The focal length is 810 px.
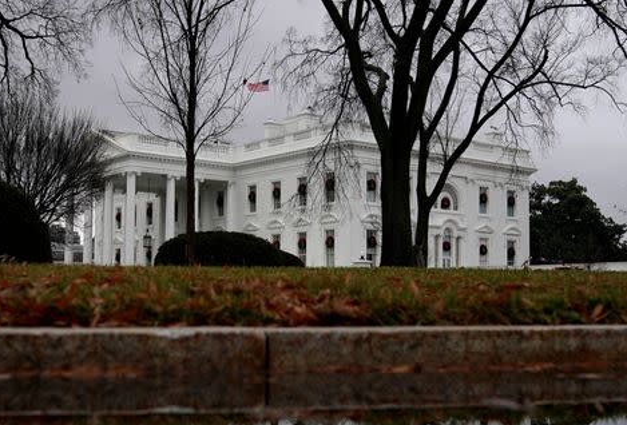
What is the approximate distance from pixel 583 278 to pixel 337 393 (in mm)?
6362

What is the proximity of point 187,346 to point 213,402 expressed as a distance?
0.48m

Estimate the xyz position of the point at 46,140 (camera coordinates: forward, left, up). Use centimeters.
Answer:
(3638, 1228, 329)

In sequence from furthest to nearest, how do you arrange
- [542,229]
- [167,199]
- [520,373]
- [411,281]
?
[542,229], [167,199], [411,281], [520,373]

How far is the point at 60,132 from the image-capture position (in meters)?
37.1

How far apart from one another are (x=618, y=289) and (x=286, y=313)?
3.64 m

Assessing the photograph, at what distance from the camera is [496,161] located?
67.2 metres

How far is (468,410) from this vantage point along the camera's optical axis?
394cm

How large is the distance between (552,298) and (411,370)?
1969 mm

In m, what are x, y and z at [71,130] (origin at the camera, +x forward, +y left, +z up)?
(38.04, 11.59, 3.94)

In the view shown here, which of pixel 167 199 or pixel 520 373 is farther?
pixel 167 199

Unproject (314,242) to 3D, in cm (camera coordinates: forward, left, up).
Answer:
(6008, -6, -223)

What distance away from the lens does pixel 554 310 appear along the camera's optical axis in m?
5.94

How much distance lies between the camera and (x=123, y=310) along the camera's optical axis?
4.79m

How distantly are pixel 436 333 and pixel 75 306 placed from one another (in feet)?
6.95

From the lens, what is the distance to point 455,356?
481 cm

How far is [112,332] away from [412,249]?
14.7m

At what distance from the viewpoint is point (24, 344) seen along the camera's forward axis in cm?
397

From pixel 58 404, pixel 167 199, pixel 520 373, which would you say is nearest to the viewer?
pixel 58 404

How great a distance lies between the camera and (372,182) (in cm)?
5981

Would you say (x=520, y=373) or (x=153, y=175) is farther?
(x=153, y=175)

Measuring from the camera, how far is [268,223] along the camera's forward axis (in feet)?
208

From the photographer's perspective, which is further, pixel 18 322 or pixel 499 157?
pixel 499 157
